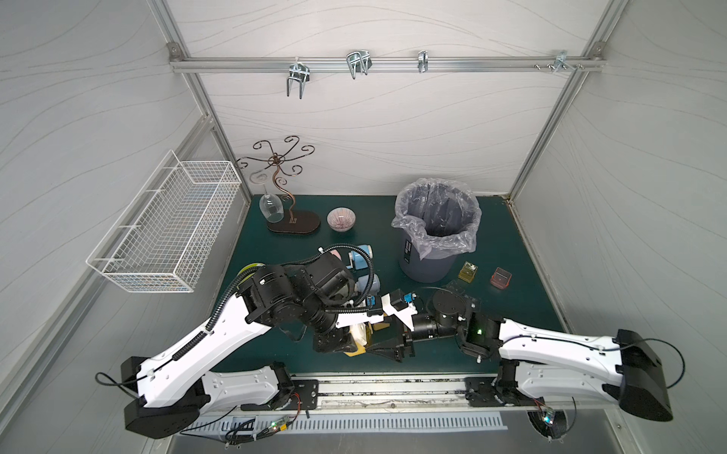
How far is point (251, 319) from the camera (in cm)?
38.7
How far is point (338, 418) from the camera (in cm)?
71.7
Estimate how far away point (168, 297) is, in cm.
75.1
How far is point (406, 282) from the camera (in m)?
0.980
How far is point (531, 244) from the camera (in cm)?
113.5
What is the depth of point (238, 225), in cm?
118.5
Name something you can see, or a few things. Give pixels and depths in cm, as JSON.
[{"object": "yellow transparent shavings tray", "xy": [468, 271], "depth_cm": 99.5}, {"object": "red transparent shavings tray", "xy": [501, 279], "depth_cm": 97.5}, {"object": "striped ceramic bowl", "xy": [340, 219], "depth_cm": 113.5}, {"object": "white wire basket", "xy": [163, 240], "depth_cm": 69.8}, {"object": "hanging wine glass", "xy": [271, 207], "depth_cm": 91.4}, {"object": "grey trash bin", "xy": [413, 269], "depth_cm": 98.0}]
